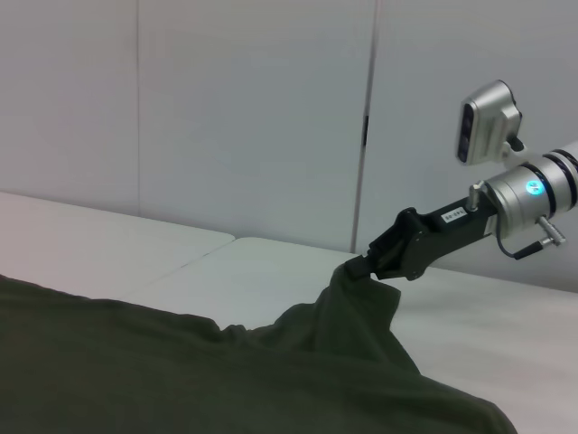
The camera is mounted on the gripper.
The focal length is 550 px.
[request] Please report how much more distance separates the camera from the point at (22, 180) than from the point at (323, 51). In centimetres, please.
[reply] 23.6
[request] Distance of the point at (336, 262) from the lens (centimetres)?
[reply] 77.6
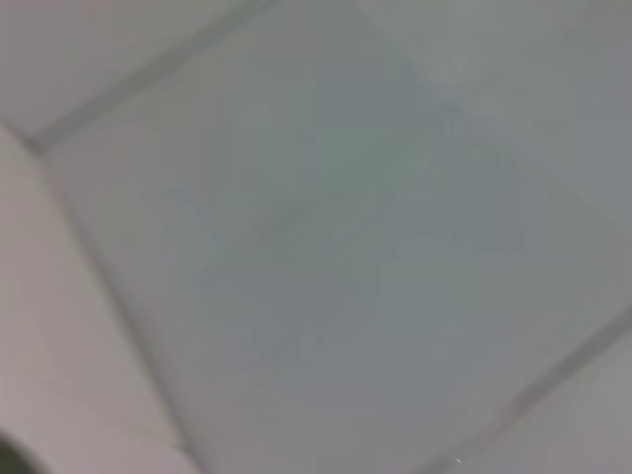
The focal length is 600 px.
[request] Please report how much more distance separates the camera from the point at (149, 32) than from the point at (535, 351). In centimetres, please.
[reply] 26.4
[request] Distance of the point at (150, 291) from the lens (centimetres)?
[reply] 88.0
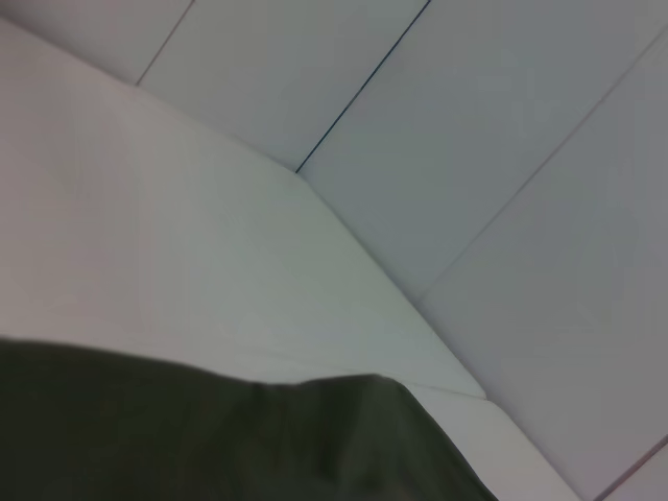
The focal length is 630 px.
[request] Please report how much more distance separates the camera from the point at (56, 299) than from the point at (42, 468). In centimetres, please.
[reply] 11.3
[request] Distance of the point at (530, 108) from the lens (centimetres)?
[reply] 99.6
